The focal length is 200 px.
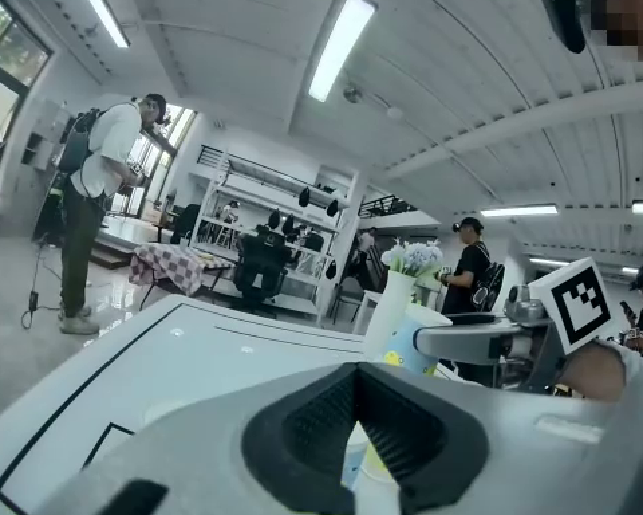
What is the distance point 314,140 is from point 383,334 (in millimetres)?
3550

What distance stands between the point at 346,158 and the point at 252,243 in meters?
2.320

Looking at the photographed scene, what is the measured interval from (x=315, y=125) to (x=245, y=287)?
8.572 feet

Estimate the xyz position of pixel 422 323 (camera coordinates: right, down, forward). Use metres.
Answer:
(0.100, 0.067, 0.180)

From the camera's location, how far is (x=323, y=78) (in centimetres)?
152.5

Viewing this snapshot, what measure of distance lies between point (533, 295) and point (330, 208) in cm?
278.4

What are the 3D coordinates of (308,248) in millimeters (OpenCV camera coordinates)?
(-184, -127, 2920)

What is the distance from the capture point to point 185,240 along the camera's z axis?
1.759 meters

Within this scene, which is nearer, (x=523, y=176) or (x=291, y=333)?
(x=291, y=333)

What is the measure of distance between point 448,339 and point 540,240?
5.641m

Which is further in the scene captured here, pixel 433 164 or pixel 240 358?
pixel 433 164

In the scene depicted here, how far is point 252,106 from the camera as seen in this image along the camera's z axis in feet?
9.108

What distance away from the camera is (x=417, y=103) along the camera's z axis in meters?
1.763

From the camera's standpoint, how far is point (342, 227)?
329.7 cm

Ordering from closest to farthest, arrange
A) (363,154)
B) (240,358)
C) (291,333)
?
1. (240,358)
2. (291,333)
3. (363,154)

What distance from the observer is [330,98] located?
2209 millimetres

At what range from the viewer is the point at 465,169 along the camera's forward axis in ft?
7.987

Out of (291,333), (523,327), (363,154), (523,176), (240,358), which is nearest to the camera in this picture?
(523,327)

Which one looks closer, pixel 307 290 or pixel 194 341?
pixel 194 341

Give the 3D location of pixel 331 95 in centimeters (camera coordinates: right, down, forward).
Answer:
(6.3, -201.4, 215.6)

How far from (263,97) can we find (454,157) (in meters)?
2.785

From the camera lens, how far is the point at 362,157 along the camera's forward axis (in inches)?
134.17

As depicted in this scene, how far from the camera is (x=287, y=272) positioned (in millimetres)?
2579
